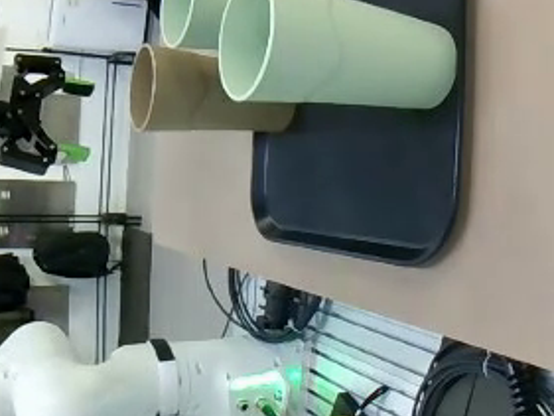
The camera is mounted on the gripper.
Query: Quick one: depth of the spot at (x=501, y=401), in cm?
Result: 63cm.
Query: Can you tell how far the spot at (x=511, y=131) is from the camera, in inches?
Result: It's roughly 18in from the lens.
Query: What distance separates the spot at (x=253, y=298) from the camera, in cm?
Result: I'd say 109cm.
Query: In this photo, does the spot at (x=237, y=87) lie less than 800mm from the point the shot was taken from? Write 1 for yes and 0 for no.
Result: 1
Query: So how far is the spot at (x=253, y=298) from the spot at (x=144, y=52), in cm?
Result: They're about 53cm apart.
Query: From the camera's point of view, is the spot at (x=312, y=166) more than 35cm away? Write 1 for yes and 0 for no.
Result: 1
